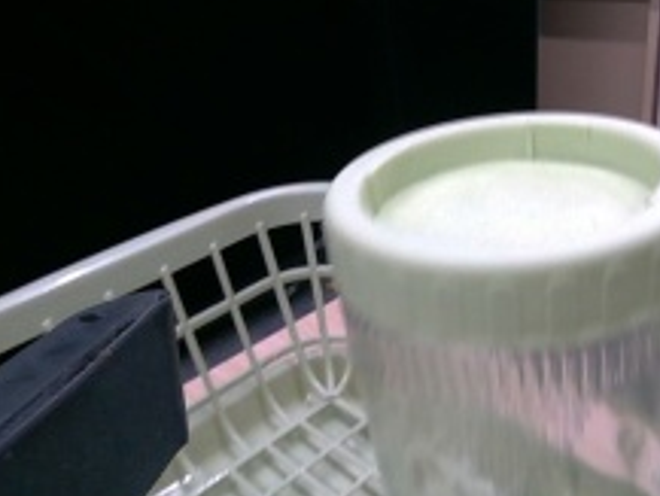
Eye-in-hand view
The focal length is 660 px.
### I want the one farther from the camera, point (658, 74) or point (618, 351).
point (658, 74)

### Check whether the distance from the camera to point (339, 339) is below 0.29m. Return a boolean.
False

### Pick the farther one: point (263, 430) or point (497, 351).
That's point (263, 430).

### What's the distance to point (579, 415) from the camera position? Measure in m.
Roughly 0.124m from the viewpoint.

